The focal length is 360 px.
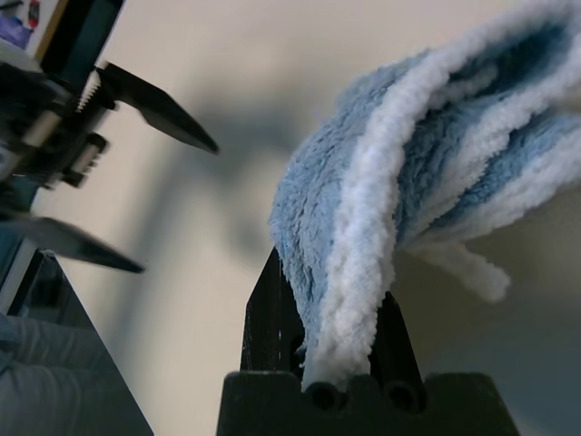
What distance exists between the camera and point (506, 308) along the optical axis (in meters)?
0.139

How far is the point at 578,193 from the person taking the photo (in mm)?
131

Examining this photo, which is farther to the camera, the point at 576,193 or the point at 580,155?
the point at 576,193

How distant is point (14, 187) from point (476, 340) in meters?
0.225

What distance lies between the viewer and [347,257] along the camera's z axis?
7.4 cm

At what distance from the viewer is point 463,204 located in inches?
4.02

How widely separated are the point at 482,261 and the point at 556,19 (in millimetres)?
89

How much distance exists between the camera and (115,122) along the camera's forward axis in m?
0.435

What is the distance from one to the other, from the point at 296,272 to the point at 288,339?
16 millimetres

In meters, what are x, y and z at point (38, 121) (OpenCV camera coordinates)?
(-0.123, -0.048, 0.175)

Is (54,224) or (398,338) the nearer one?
(398,338)

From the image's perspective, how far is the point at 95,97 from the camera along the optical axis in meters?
0.204

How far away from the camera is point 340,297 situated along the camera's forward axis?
0.072 metres

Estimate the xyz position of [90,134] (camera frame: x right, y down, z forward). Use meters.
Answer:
(-0.110, -0.047, 0.200)

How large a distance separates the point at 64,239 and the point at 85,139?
0.199 ft

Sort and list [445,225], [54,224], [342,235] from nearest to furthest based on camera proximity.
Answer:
[342,235] < [445,225] < [54,224]

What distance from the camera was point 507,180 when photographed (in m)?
0.096

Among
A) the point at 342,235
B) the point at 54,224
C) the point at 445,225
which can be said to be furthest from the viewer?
the point at 54,224

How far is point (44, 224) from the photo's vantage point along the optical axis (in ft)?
0.558

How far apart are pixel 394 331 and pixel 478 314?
0.083 metres

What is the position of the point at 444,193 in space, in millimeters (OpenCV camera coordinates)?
(43, -7, 97)

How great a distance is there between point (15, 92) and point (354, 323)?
19.0 centimetres
